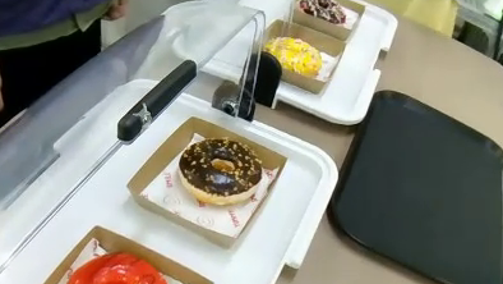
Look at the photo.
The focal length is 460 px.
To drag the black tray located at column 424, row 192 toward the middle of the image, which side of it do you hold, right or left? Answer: Left
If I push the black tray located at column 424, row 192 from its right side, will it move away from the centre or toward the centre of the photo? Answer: Toward the centre
